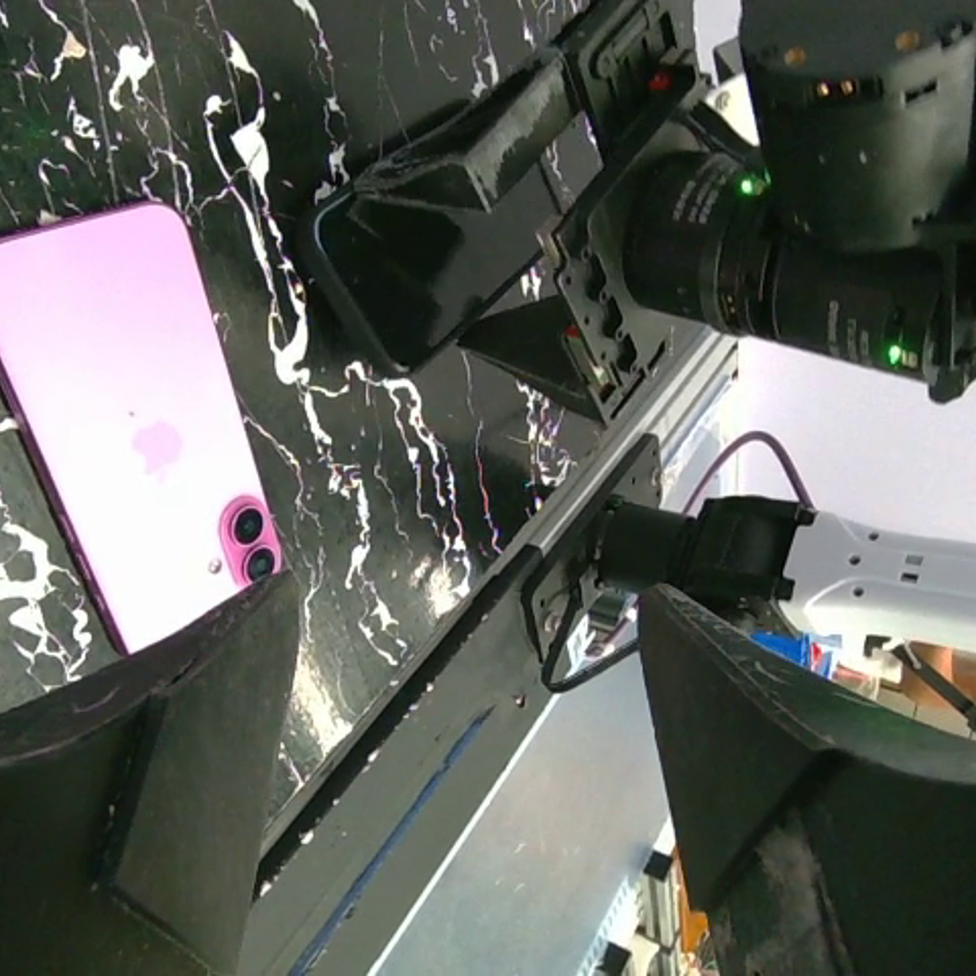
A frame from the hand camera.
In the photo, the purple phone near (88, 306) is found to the left of the gripper.
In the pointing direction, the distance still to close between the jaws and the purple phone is 11.0 cm.
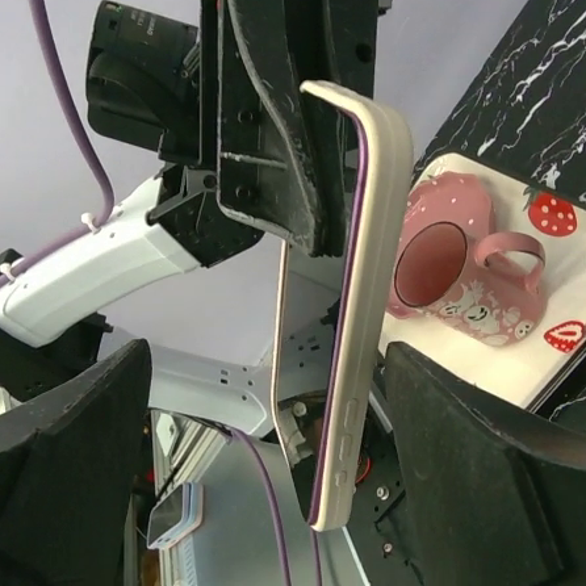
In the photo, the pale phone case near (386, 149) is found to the right of the gripper.
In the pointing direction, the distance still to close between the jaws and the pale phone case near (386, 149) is 1.9 cm.
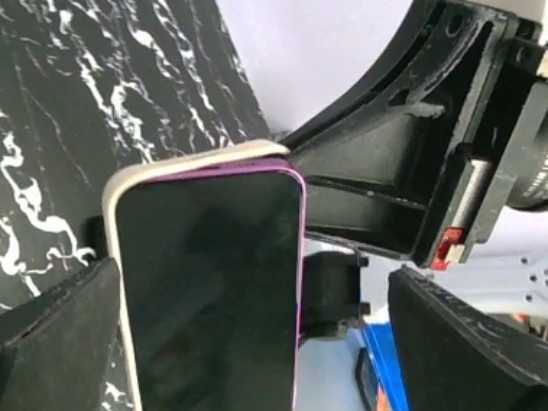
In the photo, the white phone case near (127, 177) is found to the left of the gripper.
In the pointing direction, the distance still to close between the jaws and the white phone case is 4.9 cm.
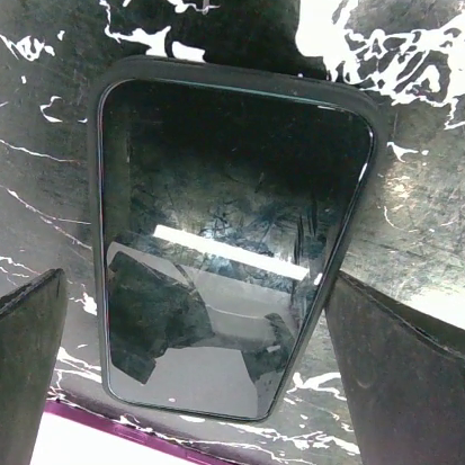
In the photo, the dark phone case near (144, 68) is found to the left of the gripper.
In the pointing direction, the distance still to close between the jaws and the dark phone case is 1.7 cm.
